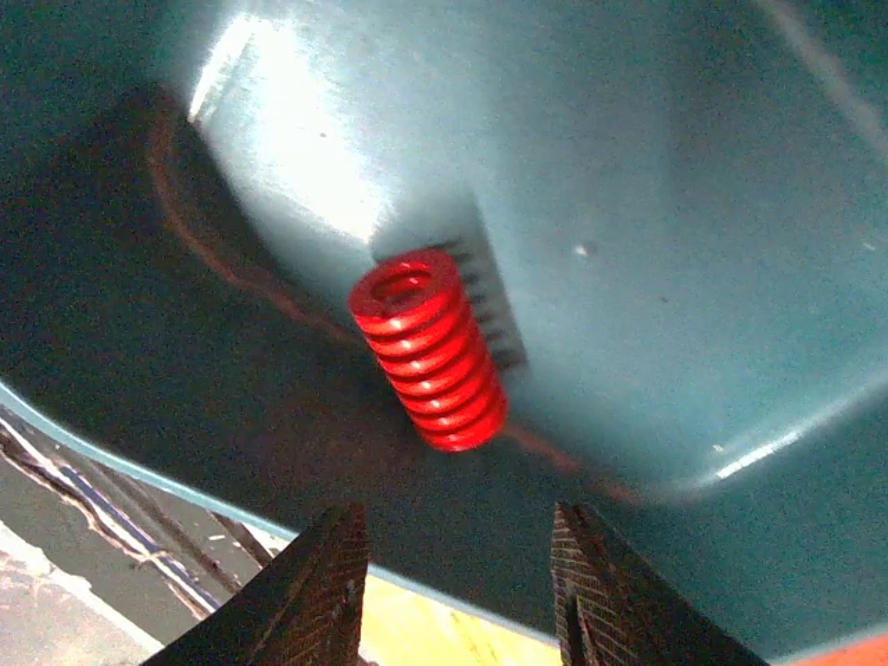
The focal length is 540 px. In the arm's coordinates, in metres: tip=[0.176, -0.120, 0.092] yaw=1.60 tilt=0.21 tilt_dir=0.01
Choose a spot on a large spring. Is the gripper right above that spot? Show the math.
Large spring: at (411, 308)
Going straight down, the gripper lands at: (458, 345)
Error right in the image: about -0.012 m
Error up in the image: about 0.012 m
Image right, in the arm's axes = (cos(yaw), sin(yaw)) = (cos(1.60), sin(1.60)) = (-0.029, 1.000)
Image up, in the arm's axes = (-sin(yaw), cos(yaw)) = (-1.000, -0.029)
Move = error right * image right + error up * image up = -0.012 * (-0.029, 1.000) + 0.012 * (-1.000, -0.029) = (-0.012, -0.012) m
Goal = tip + move = (0.176, -0.120) + (-0.012, -0.012) = (0.164, -0.132) m
Distance to move = sqrt((-0.012)^2 + (-0.012)^2) = 0.017 m
Lined up (within 0.02 m)? 0.017 < 0.02, so yes
